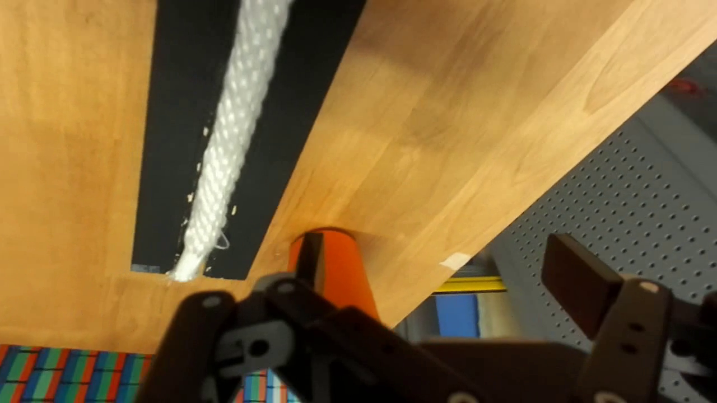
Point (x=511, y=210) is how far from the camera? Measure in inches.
Point (x=511, y=210) appears at a camera distance of 13.8 in.
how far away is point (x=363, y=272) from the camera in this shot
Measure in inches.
Point (x=363, y=272) appears at a camera distance of 12.6 in.
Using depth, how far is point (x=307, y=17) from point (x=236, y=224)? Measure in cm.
The straight-line distance between point (x=307, y=17) and point (x=236, y=224) is 12.4 cm.
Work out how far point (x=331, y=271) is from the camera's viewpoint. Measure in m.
The camera is separated from point (x=331, y=271) by 0.300 m.
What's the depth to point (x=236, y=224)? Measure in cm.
Point (x=236, y=224) is at a depth of 23.1 cm.
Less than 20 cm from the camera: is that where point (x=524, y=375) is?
Yes
